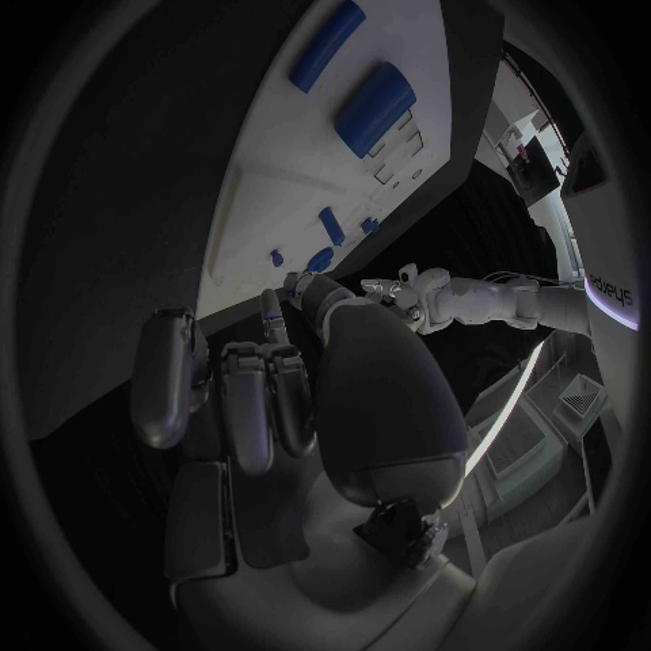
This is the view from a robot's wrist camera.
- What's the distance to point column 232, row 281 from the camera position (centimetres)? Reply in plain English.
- In camera coordinates, point column 232, row 281 has a depth of 22.9cm.
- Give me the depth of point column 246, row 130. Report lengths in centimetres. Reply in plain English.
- Point column 246, row 130 lies at roughly 8.4cm from the camera.
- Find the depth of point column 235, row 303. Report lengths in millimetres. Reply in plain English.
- In camera coordinates, point column 235, row 303 has a depth of 293mm.
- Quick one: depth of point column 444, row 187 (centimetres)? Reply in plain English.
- Point column 444, row 187 is at a depth of 43.6cm.
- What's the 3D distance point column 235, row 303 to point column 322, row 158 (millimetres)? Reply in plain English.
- The estimated distance from point column 322, row 158 to point column 235, row 303 is 231mm.
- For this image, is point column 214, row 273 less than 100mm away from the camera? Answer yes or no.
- No.
